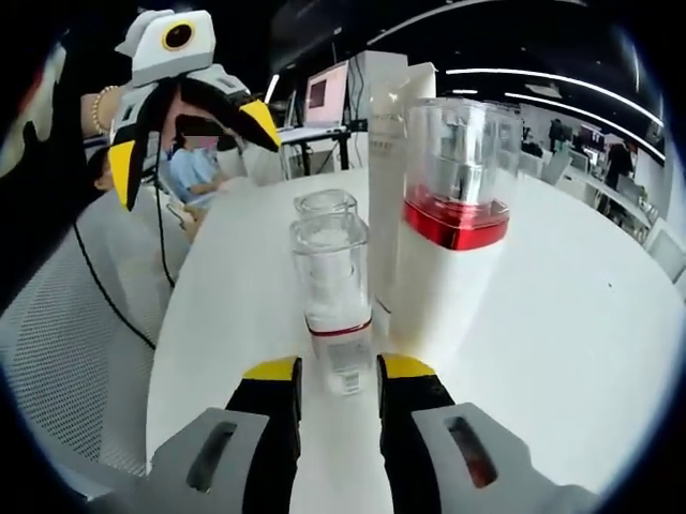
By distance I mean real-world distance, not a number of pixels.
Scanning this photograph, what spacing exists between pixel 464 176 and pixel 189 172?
168.6 cm

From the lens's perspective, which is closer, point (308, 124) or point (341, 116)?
point (341, 116)

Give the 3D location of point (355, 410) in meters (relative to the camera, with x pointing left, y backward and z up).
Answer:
(-0.011, -0.129, -0.104)

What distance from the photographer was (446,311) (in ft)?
0.28

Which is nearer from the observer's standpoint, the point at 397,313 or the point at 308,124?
the point at 397,313

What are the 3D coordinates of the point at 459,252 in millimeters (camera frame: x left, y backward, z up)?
(-40, -69, 2)

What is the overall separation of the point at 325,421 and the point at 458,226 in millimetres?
142

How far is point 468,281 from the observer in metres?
0.08

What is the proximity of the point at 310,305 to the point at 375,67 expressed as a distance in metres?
0.14

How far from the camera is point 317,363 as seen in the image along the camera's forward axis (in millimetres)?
165

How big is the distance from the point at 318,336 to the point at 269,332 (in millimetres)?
119

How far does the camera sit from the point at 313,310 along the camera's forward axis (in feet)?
0.30

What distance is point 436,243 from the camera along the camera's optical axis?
74 mm

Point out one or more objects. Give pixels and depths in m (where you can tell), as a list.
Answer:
- red-banded bottle [456, 214]: 0.068 m
- small bottle [334, 311]: 0.087 m
- bench [557, 353]

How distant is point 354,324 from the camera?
91mm

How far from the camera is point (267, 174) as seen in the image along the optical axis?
166.8 centimetres

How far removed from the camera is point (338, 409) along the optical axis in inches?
5.16

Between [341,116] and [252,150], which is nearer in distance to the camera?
[341,116]
